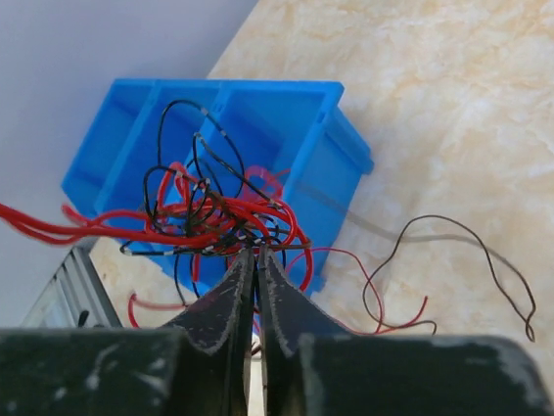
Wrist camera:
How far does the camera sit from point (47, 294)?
~73.2cm
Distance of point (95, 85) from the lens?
~62.5cm
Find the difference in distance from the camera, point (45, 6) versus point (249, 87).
~12.5cm
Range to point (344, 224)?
~41.7cm
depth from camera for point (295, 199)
~34.0cm
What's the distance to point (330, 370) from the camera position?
~3.3cm
